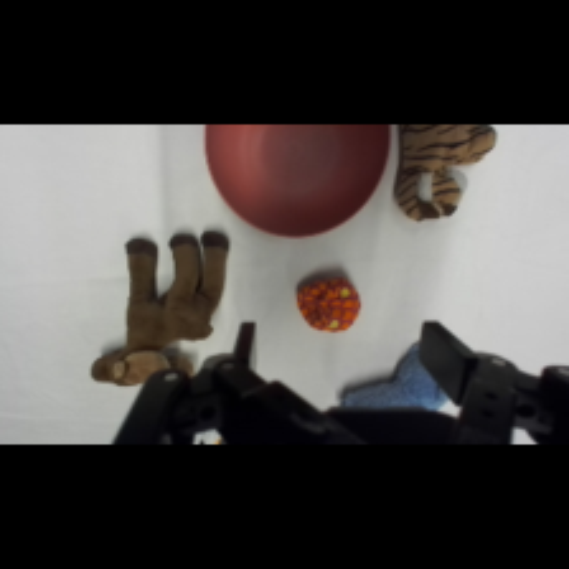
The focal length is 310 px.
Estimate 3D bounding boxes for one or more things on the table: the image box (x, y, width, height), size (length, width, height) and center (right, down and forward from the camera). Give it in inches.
1. brown plush moose: [91, 231, 138, 155]; [8.9, 4.8, 2.7]; [-5.8, 1.4, 14.7] in
2. orange patterned ball: [297, 279, 64, 54]; [2.7, 2.4, 2.0]; [2.1, 0.8, 15.0] in

